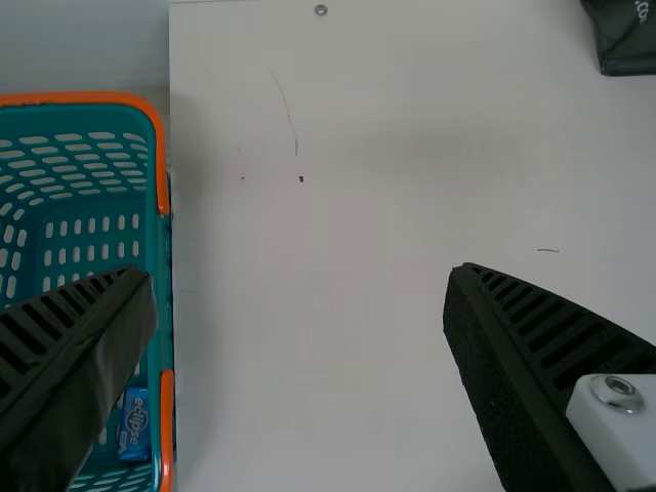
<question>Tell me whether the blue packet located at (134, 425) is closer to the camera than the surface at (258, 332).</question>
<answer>no</answer>
